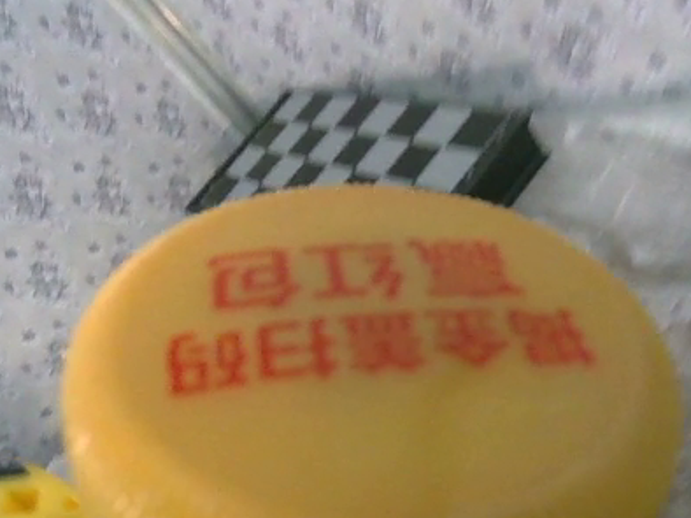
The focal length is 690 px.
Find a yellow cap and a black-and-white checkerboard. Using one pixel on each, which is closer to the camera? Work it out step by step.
Yellow cap: pixel (374, 420), depth ≈ 5.2 cm
Black-and-white checkerboard: pixel (320, 136), depth ≈ 66.1 cm
Comparison: 5.2 < 66.1
Answer: yellow cap
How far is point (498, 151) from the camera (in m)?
0.493
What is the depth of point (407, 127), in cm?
57.9
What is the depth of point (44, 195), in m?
0.703
